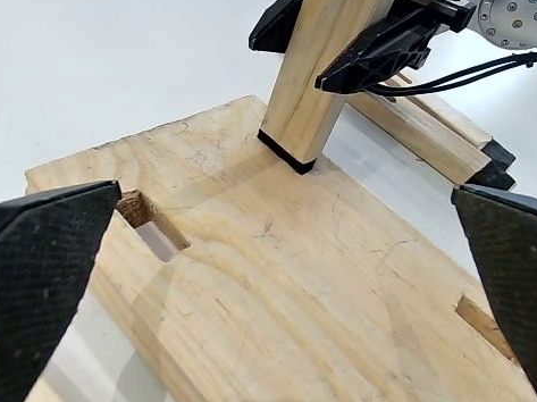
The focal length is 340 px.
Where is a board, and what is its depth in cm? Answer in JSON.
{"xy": [271, 270], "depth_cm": 14.9}
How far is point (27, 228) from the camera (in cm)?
6.3
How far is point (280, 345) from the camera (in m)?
0.130
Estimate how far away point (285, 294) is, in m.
0.144
